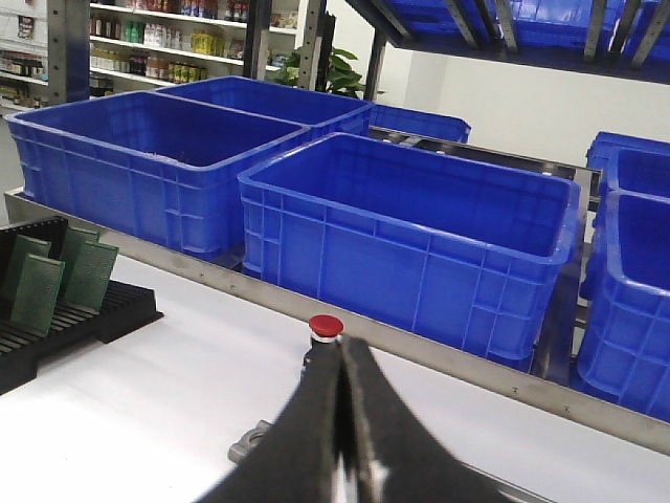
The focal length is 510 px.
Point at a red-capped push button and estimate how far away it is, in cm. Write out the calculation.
Location: (325, 325)
Edge pixels: (309, 325), (342, 325)
Apparent span = 342 - 309 = 33 px
Real span: about 3.7 cm
Distance from the camera = focal length * real span / apparent span = 510 * 3.7 / 33 = 57.2 cm
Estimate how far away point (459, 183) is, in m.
0.874
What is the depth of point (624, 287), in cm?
52.8
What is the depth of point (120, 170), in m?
0.778
